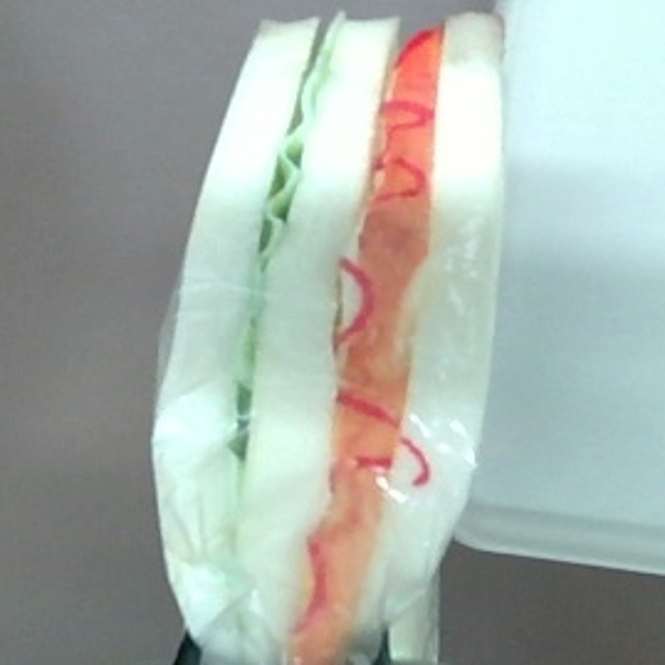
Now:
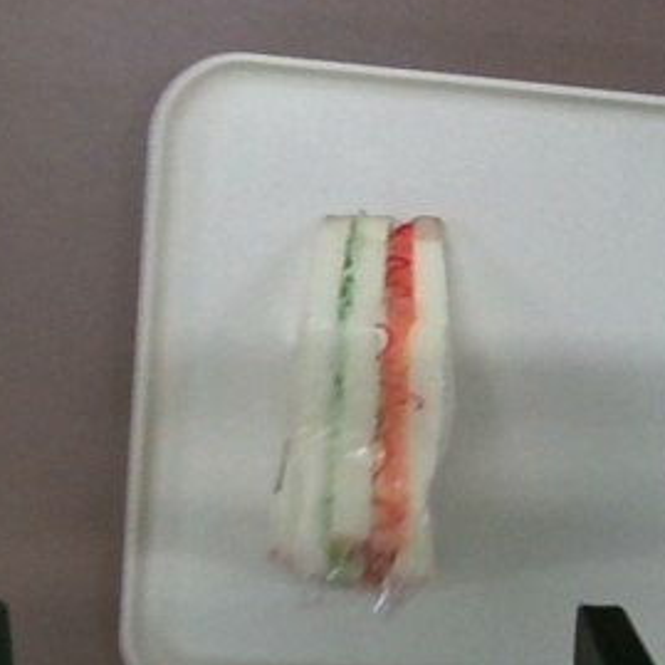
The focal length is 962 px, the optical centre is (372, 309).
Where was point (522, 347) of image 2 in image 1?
out of view
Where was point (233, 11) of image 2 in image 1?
out of view
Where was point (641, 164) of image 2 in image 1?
out of view
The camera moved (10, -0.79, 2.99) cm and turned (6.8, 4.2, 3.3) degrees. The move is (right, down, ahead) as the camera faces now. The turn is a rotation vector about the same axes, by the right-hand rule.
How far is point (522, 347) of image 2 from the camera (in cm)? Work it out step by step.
Match in image 1: out of view, so can't triangulate
Depth by eye ≈ 38.9 cm
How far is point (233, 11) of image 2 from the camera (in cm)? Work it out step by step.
Match in image 1: out of view, so can't triangulate
Depth by eye ≈ 36.8 cm
